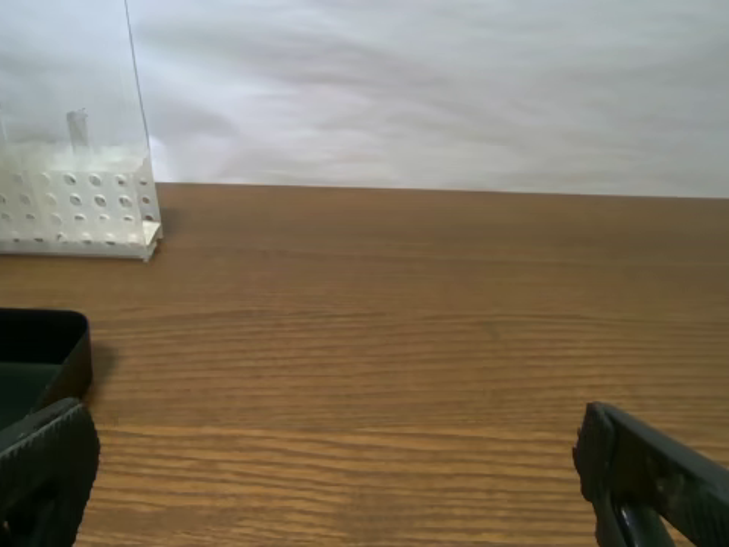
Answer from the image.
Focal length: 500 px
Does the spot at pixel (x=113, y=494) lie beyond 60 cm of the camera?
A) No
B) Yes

A) No

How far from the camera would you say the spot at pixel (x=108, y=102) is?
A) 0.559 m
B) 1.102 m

A) 0.559 m

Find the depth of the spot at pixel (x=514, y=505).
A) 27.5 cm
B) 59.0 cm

A) 27.5 cm

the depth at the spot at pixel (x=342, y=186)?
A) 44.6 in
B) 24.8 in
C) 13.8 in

B) 24.8 in

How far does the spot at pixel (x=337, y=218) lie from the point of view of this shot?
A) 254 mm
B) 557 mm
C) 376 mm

B) 557 mm

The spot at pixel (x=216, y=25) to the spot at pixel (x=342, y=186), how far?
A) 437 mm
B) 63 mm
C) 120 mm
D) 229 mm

D) 229 mm

